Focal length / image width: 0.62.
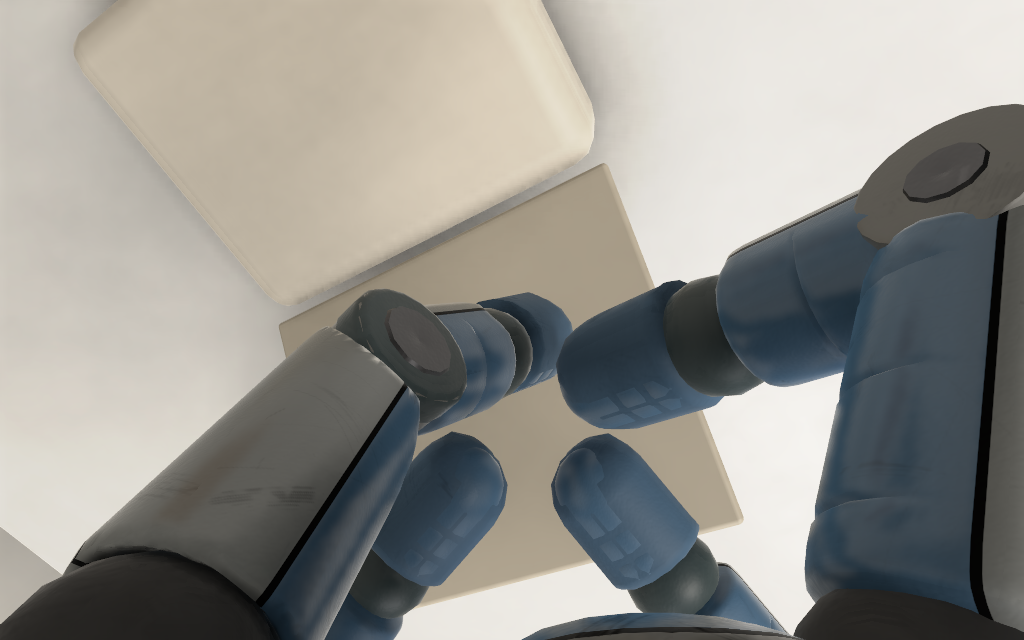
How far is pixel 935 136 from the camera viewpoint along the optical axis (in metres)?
0.077

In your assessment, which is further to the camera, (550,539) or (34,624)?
(550,539)

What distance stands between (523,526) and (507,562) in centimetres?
1.5

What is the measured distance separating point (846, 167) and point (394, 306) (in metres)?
0.241

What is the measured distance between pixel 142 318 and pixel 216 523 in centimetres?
35.2

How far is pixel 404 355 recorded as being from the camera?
0.297 ft

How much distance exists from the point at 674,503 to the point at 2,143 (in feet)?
1.161

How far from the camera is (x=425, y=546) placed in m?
0.125

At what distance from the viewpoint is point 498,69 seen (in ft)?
0.714

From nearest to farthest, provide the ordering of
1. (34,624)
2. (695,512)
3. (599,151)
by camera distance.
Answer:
(34,624), (695,512), (599,151)

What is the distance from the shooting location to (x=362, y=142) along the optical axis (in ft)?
0.777

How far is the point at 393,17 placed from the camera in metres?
0.213

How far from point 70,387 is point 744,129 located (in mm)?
405

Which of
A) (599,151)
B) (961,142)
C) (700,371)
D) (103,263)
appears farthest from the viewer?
(103,263)

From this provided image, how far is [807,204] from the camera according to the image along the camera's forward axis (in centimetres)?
28.0

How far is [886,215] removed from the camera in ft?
0.246

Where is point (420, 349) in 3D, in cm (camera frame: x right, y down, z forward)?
(-1.3, 0.4, 9.4)

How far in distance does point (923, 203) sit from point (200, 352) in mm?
370

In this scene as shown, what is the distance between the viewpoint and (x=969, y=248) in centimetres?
6.3

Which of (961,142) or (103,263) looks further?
(103,263)

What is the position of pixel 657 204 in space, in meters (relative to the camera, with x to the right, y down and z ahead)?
(0.065, -0.052, 0.288)

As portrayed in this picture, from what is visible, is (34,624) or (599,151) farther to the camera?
(599,151)

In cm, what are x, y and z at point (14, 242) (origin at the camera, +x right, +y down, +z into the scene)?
(-26.3, -4.1, 34.1)
